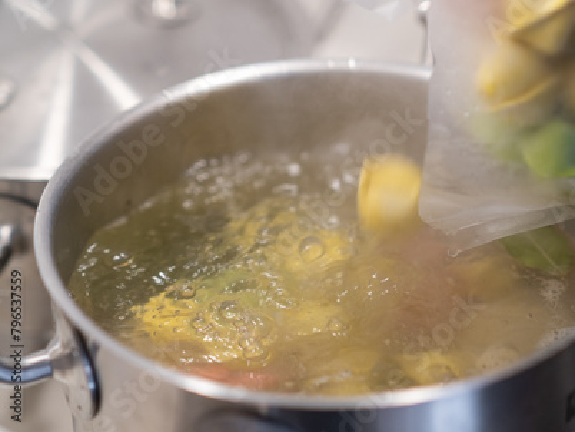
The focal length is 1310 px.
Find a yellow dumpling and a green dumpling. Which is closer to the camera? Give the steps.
Yellow dumpling: pixel (389, 195), depth ≈ 50.8 cm
Green dumpling: pixel (558, 150), depth ≈ 44.3 cm
Compare the depths: 44.3 < 50.8
Answer: green dumpling
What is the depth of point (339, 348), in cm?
46.7
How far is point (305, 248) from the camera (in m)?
0.526
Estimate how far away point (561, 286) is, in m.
0.501
